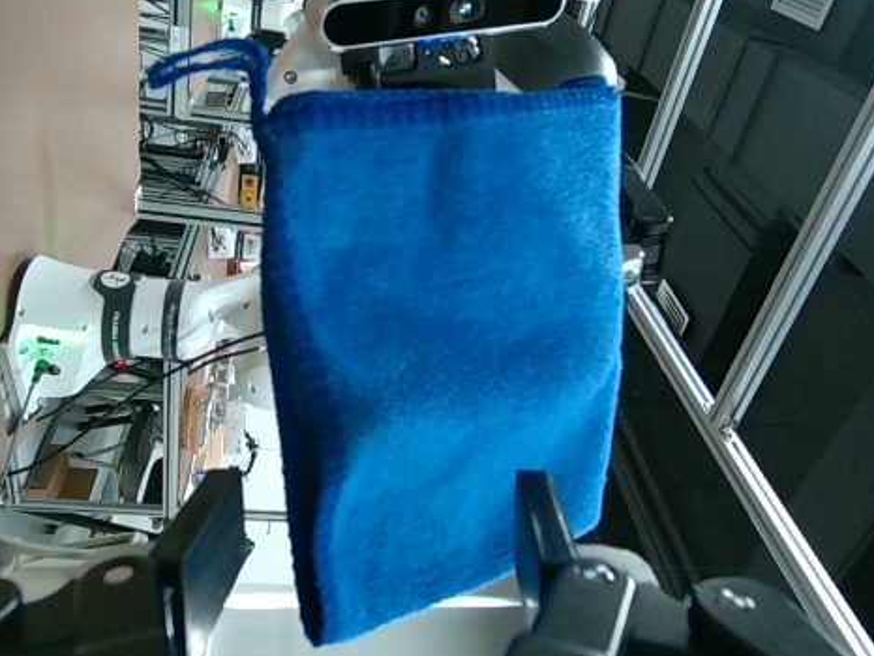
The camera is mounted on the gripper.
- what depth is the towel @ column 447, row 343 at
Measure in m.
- 0.171 m
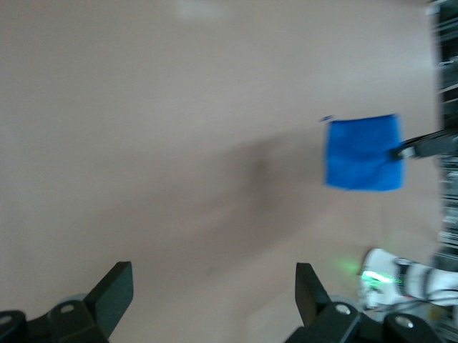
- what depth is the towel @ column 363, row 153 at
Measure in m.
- 0.537 m
